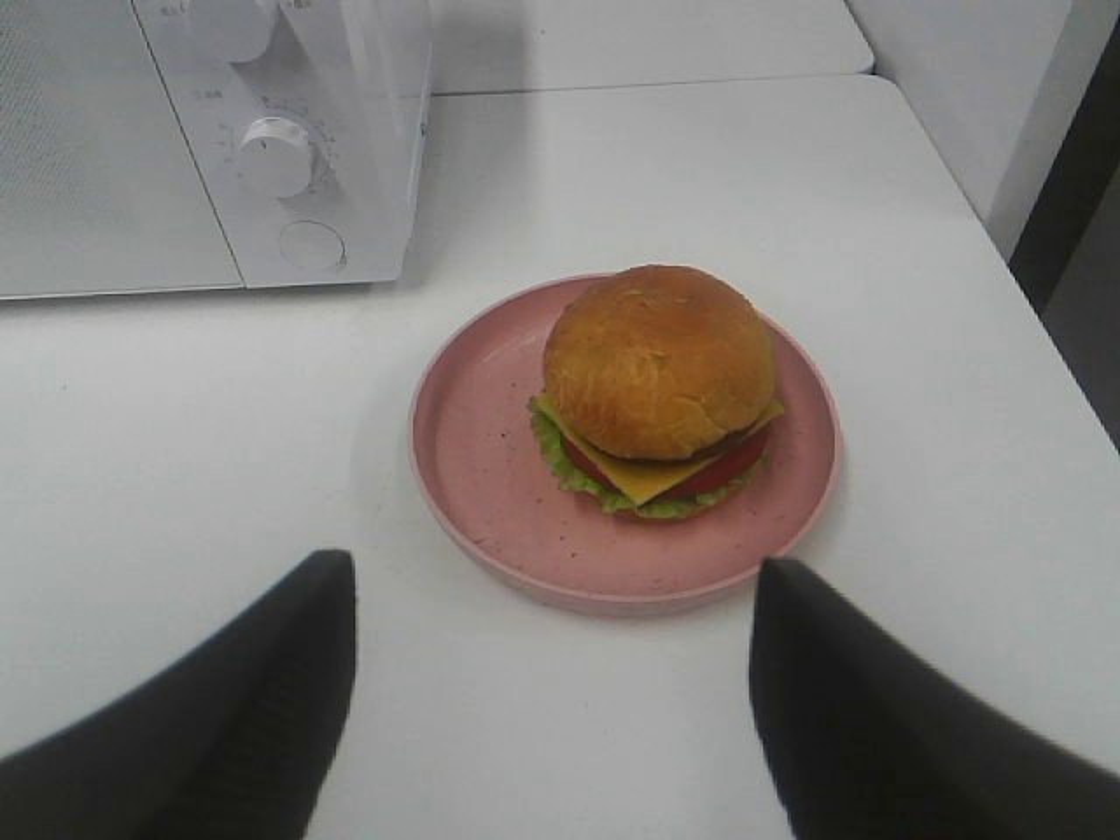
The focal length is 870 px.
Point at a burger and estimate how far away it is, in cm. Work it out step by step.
Position in the image: (660, 387)
Opposite edges: (627, 514), (692, 268)
Span in the image = sqrt((692 - 627)**2 + (514 - 268)**2) = 254 px
Actual span ~ 11.0 cm
Depth = focal length * actual span / span in the image = 870 * 11.0 / 254 = 37.7 cm
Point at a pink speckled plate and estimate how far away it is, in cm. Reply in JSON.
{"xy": [492, 469], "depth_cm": 42.8}
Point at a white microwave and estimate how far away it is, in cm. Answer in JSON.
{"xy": [160, 142], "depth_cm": 43.4}
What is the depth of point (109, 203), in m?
0.458
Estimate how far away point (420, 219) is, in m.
0.573
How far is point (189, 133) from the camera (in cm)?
43.2
